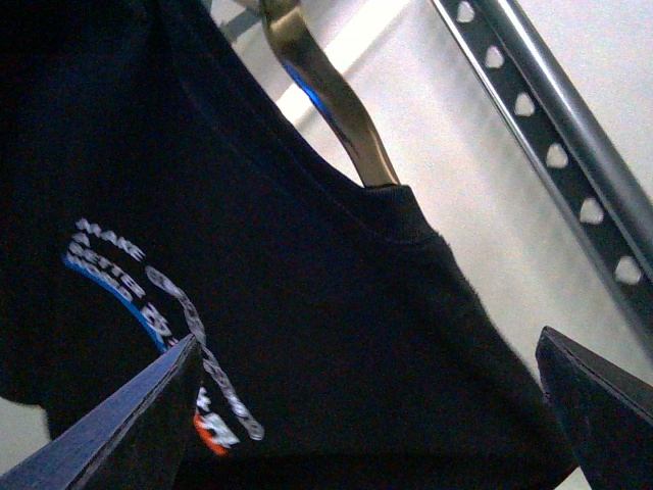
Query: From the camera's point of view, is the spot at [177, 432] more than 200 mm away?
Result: no
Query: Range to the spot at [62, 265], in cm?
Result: 34.3
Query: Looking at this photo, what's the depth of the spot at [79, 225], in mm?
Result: 326
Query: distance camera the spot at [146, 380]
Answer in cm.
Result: 8.1
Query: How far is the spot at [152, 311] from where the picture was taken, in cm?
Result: 33.1
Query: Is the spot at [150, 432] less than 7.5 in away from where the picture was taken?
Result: yes
